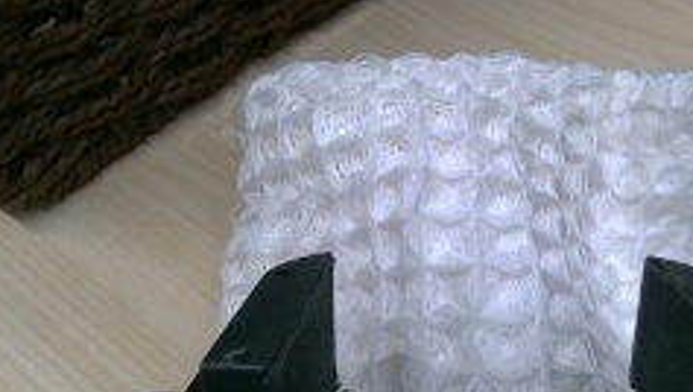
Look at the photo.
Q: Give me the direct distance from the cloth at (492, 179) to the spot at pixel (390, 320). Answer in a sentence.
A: The distance is about 0.036 metres.
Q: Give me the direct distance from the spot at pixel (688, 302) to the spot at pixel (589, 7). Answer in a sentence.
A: The distance is about 0.191 metres.
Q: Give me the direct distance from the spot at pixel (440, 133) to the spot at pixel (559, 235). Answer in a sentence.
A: The distance is about 0.034 metres.
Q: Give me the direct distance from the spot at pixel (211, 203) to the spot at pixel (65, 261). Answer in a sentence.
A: The distance is about 0.039 metres.
